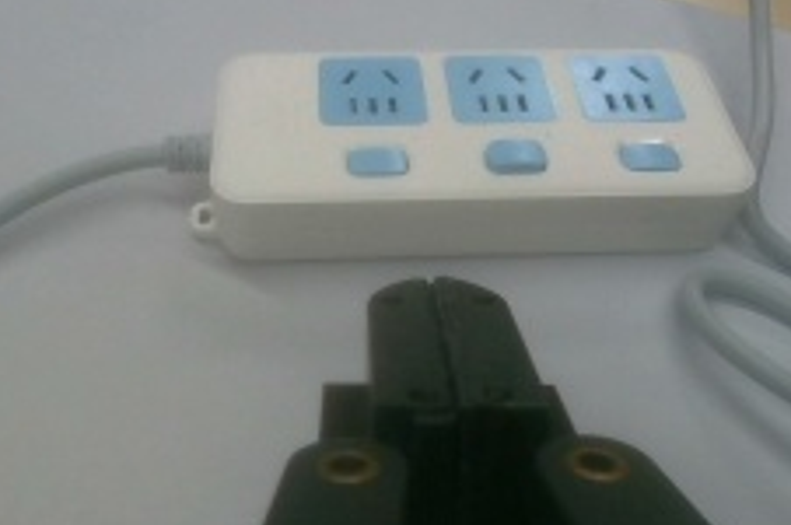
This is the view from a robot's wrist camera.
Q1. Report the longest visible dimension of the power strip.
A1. ~16.4cm

